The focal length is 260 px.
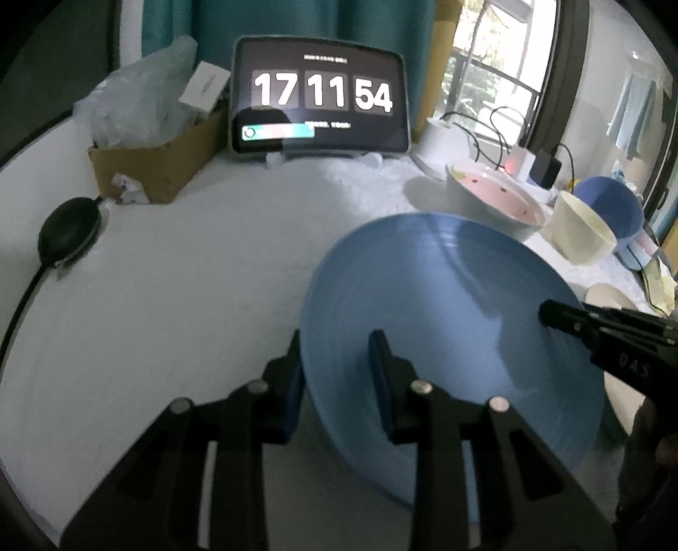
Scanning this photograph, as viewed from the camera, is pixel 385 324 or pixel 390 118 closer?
pixel 385 324

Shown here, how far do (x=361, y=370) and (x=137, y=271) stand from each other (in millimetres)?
177

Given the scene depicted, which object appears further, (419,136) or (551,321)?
(419,136)

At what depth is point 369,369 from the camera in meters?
0.118

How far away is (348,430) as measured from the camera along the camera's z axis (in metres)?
0.086

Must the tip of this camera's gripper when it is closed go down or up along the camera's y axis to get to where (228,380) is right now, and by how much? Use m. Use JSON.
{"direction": "down", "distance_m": 0.022}

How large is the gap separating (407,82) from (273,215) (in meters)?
0.313

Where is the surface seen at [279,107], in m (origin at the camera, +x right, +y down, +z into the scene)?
(-0.070, -0.203, 0.267)

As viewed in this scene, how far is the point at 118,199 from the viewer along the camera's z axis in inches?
8.12

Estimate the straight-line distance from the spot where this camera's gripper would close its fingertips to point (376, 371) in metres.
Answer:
0.037

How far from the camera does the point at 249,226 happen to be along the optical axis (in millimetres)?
207

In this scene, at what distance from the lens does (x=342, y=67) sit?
0.888 ft

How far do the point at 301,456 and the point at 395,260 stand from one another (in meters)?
0.128

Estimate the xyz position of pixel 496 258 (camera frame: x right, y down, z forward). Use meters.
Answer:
(0.124, -0.011, 0.174)

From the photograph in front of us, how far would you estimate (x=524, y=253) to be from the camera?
16.4 centimetres

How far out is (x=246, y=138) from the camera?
0.876ft

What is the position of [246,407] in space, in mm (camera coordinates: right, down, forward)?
(-26, 40, 66)

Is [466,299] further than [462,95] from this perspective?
No

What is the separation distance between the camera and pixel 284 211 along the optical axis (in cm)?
22.6

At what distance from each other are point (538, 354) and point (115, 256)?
1.091 ft

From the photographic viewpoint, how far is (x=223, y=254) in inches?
7.18

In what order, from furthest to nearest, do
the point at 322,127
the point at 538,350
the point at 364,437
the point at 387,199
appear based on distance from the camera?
1. the point at 322,127
2. the point at 387,199
3. the point at 538,350
4. the point at 364,437

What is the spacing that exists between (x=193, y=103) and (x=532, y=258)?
0.327m

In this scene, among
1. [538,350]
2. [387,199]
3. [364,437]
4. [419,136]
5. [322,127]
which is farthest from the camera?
[419,136]

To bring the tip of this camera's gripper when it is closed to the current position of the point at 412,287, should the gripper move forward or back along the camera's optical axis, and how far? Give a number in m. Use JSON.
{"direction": "forward", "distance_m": 0.028}

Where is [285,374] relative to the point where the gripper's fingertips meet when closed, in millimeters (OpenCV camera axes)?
(-18, 1, -45)

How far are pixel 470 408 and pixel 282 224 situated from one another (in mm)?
191
